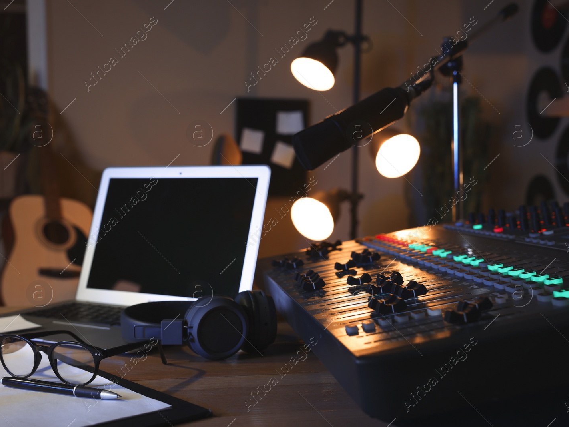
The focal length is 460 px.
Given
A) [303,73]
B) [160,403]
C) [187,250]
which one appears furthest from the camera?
[303,73]

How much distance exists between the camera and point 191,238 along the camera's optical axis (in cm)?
80

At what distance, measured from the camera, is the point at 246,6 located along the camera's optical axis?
2.70 metres

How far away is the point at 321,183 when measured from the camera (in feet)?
9.38

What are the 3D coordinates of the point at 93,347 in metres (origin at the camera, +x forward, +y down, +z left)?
(0.49, 0.14, 0.20)

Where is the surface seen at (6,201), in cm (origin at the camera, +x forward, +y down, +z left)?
(231, -6, 139)

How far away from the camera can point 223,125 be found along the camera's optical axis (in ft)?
8.88

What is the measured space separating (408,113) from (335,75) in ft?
1.72

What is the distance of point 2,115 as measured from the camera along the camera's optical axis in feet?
7.68

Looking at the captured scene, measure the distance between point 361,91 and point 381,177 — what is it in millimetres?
549

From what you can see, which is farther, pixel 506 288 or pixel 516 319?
pixel 506 288

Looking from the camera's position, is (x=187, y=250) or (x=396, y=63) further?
(x=396, y=63)

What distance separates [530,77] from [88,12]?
8.32 ft

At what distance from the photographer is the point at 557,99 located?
226 cm

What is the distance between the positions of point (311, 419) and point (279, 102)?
2.47 meters

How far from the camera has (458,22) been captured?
9.54 feet

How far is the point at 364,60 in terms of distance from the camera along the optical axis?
9.41ft

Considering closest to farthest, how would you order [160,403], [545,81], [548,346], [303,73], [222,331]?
[548,346] → [160,403] → [222,331] → [303,73] → [545,81]

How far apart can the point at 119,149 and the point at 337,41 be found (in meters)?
1.32

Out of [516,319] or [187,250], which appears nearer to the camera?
[516,319]

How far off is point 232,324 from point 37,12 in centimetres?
253

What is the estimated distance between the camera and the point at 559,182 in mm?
2461

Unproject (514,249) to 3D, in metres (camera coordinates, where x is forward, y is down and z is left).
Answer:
(0.57, 0.04, -0.28)
